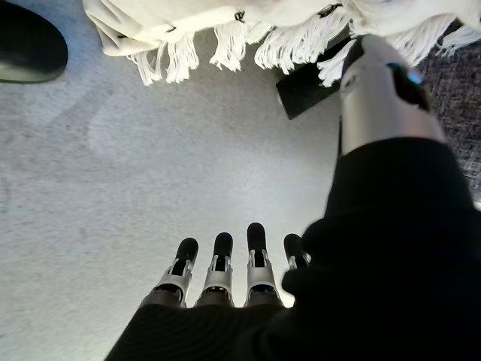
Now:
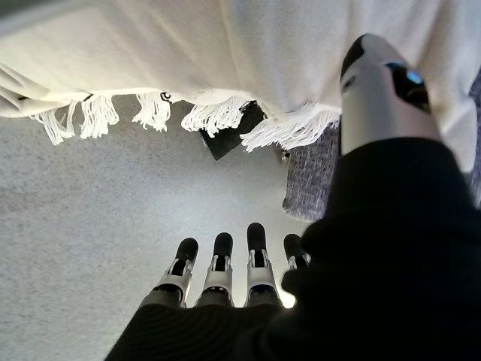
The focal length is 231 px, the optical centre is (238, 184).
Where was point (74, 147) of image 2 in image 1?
[160, 90]
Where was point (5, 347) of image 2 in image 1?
[100, 250]
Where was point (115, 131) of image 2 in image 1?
[195, 79]
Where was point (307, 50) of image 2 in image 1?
out of view
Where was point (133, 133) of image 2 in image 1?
[211, 82]
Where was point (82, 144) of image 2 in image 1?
[167, 87]
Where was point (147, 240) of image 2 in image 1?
[215, 189]
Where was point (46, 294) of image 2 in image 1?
[133, 215]
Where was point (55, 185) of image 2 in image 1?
[144, 123]
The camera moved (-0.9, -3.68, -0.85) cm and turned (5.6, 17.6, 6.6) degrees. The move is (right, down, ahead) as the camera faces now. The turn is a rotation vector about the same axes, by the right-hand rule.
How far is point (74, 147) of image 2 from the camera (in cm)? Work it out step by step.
Match in image 1: (160, 90)
Lens distortion: small
With the camera's turn undone = (160, 90) rotated by (-5.6, -17.6, -6.6) degrees = (62, 117)
Disparity in y = 117 - 147 = -30 px
Pixels from centre = 117 - 184 = -67 px
Depth = (focal length × move down - pixels from centre × move ahead) / disparity = (231 × (-3.68) - (-67) × (-0.85)) / (-30) = (-850.08 - 56.95) / (-30) = -907.03 / (-30) = 30.2 cm
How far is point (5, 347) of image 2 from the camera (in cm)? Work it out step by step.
Match in image 1: (100, 250)
Lens distortion: too large to triangulate
Depth ≈ 27.0 cm
